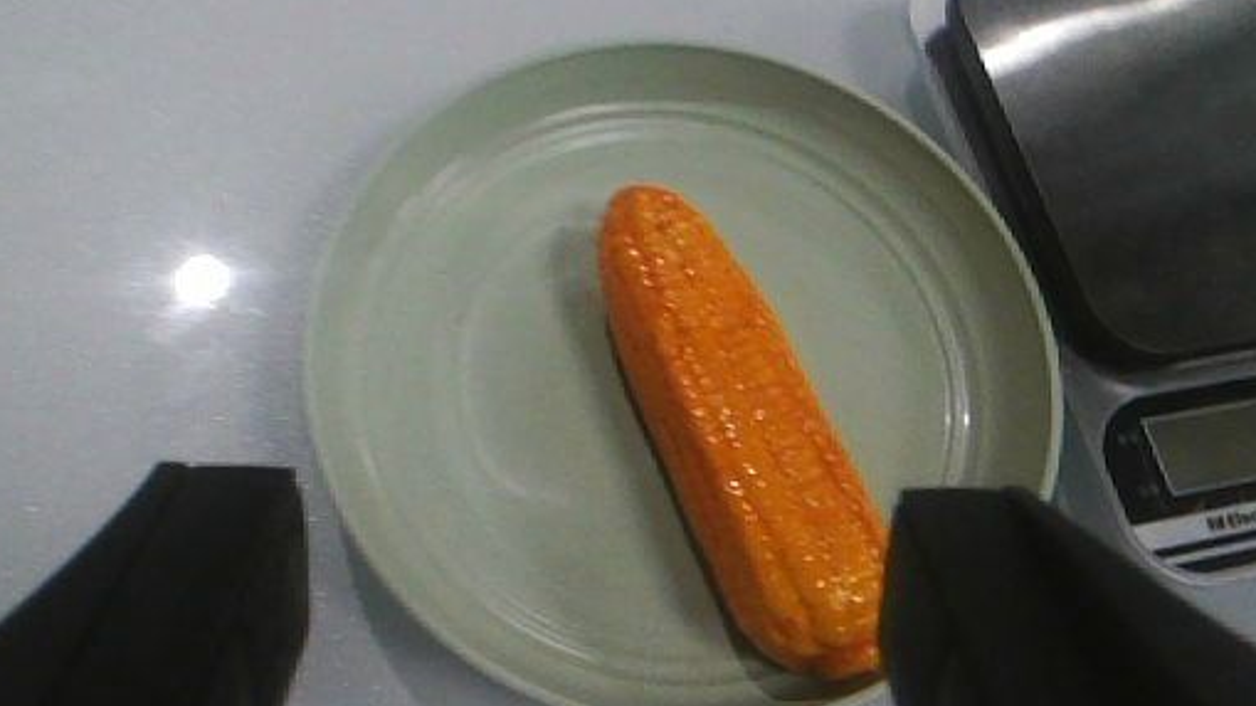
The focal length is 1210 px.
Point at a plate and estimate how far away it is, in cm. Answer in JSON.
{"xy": [460, 381], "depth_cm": 32.2}
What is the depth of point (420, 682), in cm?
29.2
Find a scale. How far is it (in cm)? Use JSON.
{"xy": [1198, 211], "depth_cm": 34.3}
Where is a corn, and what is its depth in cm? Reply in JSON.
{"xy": [734, 418], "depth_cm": 28.8}
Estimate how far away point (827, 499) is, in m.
0.28
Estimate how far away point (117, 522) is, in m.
0.10
